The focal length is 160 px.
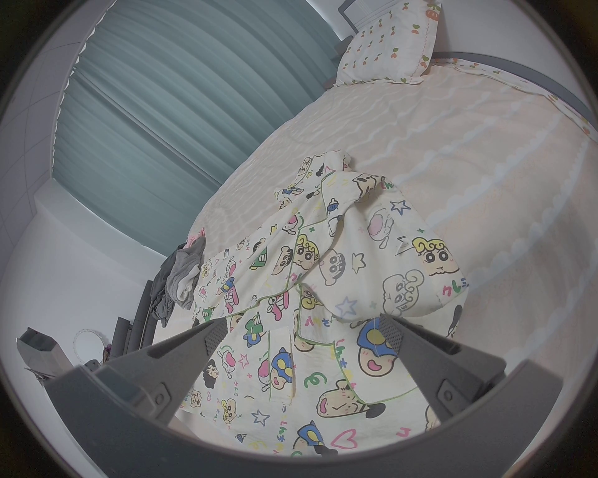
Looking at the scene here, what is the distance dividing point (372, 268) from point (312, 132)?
0.552 m

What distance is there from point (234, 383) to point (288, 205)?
0.317 meters

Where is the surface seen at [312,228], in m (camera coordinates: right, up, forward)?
(0.020, 0.015, 0.222)

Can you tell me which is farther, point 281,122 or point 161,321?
point 281,122

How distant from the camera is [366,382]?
9.5cm

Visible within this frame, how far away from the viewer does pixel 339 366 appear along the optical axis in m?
0.115

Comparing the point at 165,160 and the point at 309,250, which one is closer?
the point at 309,250

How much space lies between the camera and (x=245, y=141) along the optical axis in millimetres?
1268

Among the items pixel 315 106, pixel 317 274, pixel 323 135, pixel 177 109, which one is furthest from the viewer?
pixel 177 109

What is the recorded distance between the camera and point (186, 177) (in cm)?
137.4

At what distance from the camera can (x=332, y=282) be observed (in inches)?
7.43

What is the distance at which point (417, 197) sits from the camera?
164 mm

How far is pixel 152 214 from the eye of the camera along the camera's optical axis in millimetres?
1554

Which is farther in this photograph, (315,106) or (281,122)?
(281,122)

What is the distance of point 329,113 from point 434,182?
21.83 inches

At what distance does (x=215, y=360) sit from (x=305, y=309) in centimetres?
22.5

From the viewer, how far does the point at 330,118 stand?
1.589 feet

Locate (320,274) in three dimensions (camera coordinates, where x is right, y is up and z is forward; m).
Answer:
(0.029, -0.045, 0.206)

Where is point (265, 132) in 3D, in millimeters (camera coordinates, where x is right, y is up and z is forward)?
(-284, 944, 1246)

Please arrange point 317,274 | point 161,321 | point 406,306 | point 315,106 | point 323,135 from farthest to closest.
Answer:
point 315,106 → point 161,321 → point 323,135 → point 317,274 → point 406,306

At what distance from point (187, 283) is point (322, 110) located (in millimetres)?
899

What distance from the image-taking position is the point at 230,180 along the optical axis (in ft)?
3.654

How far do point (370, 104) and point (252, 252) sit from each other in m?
0.518
